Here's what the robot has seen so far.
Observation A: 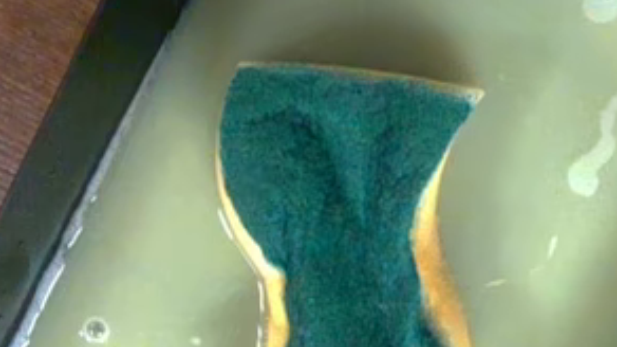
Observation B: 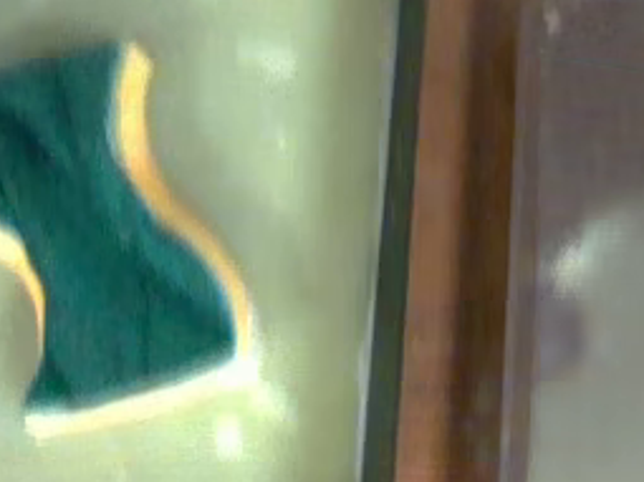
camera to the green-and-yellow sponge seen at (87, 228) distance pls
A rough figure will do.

25cm

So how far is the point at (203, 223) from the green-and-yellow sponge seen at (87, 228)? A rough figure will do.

4cm

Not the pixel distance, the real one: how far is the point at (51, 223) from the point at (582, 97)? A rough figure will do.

19cm

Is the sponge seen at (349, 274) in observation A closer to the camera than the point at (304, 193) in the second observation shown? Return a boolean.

True

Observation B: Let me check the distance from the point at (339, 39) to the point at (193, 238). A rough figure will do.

10cm

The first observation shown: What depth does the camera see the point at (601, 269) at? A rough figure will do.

21cm

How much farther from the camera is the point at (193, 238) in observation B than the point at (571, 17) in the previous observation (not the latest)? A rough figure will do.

5cm

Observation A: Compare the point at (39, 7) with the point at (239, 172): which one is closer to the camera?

The point at (239, 172)

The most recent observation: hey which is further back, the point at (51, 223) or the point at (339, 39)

The point at (339, 39)

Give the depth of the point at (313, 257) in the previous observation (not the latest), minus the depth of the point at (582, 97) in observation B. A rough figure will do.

-12cm

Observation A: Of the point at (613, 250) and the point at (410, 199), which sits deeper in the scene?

The point at (613, 250)

